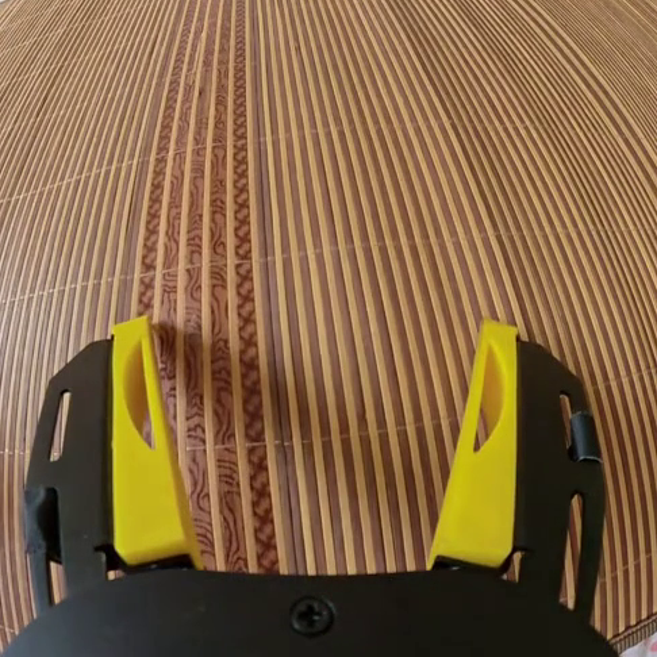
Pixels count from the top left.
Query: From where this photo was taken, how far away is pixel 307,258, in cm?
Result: ~17.6 centimetres
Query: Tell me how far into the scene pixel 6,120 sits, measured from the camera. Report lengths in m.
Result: ~0.220 metres
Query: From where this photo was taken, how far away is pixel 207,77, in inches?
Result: ~8.8 inches
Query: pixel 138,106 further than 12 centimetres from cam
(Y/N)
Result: Y
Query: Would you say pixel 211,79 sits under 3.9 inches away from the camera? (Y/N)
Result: N
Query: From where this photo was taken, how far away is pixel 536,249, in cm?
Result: ~18.2 centimetres
